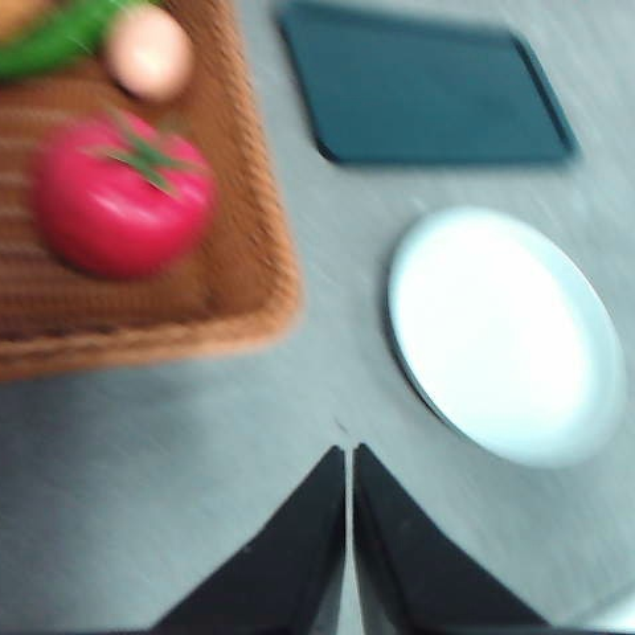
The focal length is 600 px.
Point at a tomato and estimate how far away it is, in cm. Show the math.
Position in the image: (119, 195)
Edges: (85, 270), (152, 128)
Apparent size = √((152 − 85)² + (270 − 128)²) = 157 px
Actual size ≈ 7.6 cm
Distance = focal length × actual size ÷ apparent size = 600 × 7.6 ÷ 157 = 29.0 cm
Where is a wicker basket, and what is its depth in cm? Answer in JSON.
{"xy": [263, 265], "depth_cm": 31.2}
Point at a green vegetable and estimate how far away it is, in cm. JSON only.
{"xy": [35, 48], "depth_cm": 33.5}
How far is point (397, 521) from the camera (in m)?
0.09
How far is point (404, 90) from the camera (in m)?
0.50
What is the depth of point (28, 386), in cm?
29.4
